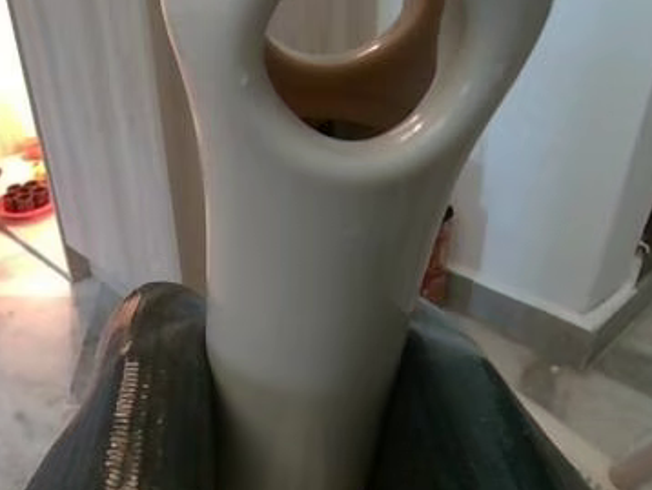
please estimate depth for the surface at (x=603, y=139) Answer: Looks like 104.2 cm.
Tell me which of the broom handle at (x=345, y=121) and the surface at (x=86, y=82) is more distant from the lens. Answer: The surface at (x=86, y=82).
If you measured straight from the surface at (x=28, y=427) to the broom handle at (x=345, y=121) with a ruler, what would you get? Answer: That's roughly 114.7 cm.
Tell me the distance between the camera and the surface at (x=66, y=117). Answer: Close to 114.2 cm.
